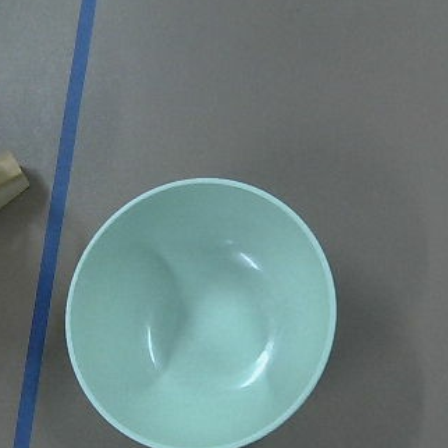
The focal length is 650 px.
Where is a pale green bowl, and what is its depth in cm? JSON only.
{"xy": [201, 304], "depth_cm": 36.5}
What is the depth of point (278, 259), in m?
0.339
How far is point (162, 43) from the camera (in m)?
0.404
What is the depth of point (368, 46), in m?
0.378
